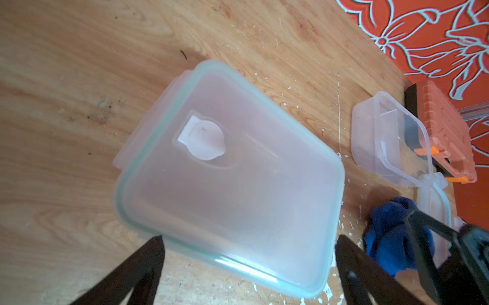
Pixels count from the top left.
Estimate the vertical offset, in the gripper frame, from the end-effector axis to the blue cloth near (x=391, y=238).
0.159 m down
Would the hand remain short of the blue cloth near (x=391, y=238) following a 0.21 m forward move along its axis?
No
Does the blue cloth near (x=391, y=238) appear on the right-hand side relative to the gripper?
Yes
